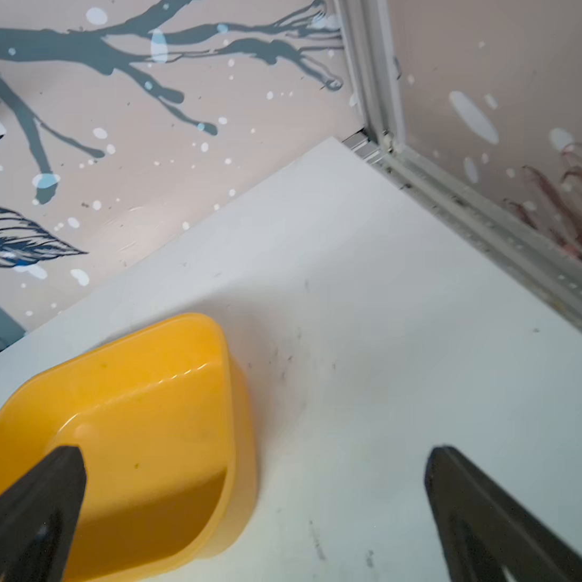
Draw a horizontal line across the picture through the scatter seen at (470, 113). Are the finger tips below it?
Yes.
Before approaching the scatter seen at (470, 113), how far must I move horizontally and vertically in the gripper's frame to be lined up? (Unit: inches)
It's 8.6 in right and 1.9 in up in the gripper's frame.
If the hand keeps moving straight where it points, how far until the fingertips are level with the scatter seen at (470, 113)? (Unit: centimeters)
Looks like 32.8 cm.
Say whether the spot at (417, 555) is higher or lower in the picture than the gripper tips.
In the picture, the spot at (417, 555) appears lower than the gripper tips.
